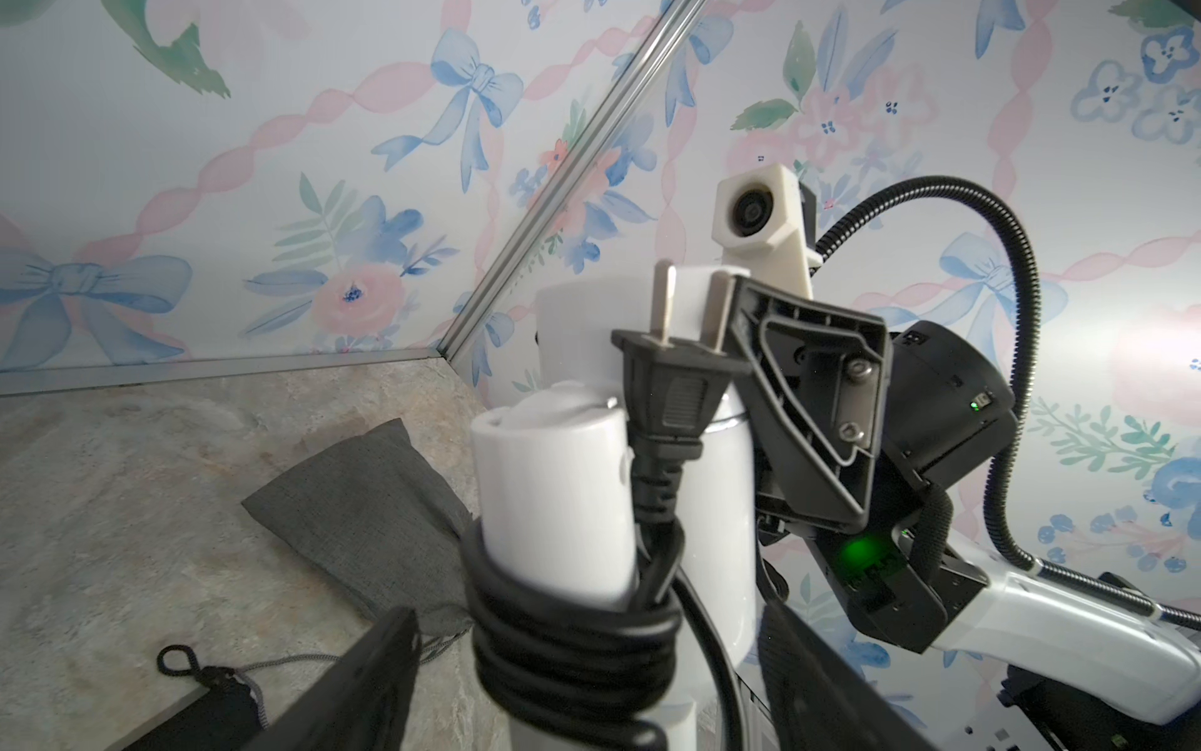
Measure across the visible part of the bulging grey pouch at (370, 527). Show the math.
Real span ≈ 21.2 cm
Edge pixels: (315, 454), (453, 639)
Span in the image = sqrt((453 - 315)^2 + (639 - 454)^2) = 231 px
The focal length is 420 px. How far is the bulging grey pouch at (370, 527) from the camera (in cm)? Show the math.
Distance = focal length * real span / span in the image = 420 * 21.2 / 231 = 38.5 cm
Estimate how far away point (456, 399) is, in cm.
71.6
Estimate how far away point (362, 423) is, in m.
0.538
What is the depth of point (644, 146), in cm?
68.2
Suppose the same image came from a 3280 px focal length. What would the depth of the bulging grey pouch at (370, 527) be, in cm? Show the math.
Distance = focal length * real span / span in the image = 3280 * 21.2 / 231 = 301.0 cm
